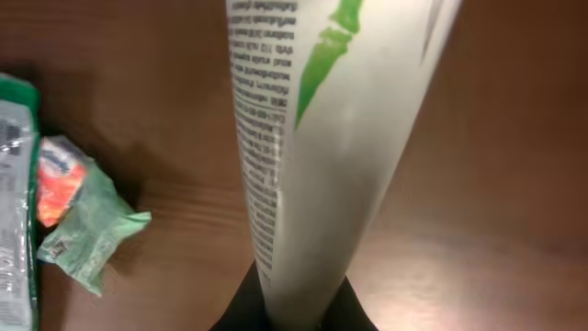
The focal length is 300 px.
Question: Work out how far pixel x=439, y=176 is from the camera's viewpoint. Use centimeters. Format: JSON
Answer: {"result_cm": 29}

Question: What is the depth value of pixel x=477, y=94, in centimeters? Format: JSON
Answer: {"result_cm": 27}

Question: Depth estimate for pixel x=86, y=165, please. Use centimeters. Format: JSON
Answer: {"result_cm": 28}

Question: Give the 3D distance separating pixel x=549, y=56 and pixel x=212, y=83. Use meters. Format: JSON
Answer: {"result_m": 0.31}

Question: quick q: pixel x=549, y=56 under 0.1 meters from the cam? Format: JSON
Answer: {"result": false}

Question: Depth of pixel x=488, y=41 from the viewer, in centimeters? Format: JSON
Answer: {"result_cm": 27}

